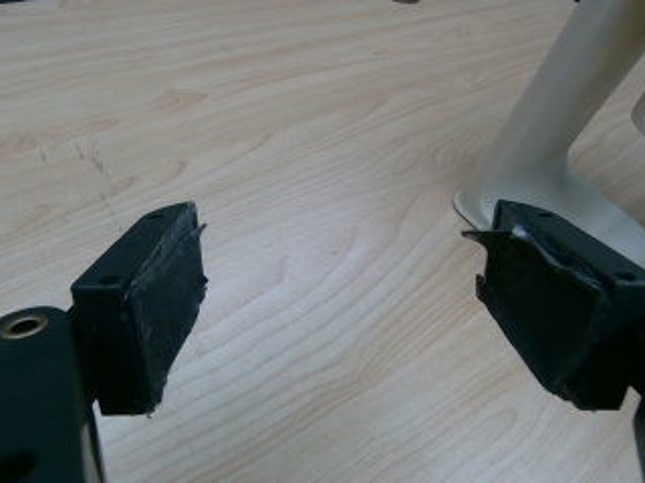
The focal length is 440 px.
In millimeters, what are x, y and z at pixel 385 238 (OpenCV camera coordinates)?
(39, -2, 271)

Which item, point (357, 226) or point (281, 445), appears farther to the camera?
point (357, 226)

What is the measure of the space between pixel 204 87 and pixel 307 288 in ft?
0.638

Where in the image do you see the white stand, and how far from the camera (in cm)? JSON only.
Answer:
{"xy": [565, 129], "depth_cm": 27.1}

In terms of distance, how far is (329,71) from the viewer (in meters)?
0.381

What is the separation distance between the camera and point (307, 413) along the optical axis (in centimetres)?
19.8

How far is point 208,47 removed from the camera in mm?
374

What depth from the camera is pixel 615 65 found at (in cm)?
23.9

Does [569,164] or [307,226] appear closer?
[307,226]

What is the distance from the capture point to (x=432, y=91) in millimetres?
388

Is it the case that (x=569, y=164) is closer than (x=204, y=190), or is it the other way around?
(x=204, y=190)

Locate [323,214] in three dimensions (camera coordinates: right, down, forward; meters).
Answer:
(0.001, -0.017, 0.275)

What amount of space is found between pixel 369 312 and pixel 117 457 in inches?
5.26

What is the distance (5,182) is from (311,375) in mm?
209

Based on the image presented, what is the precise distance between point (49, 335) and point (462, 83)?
1.352ft

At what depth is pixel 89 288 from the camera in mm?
70

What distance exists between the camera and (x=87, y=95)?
30.9cm

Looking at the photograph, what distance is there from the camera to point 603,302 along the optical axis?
0.238ft
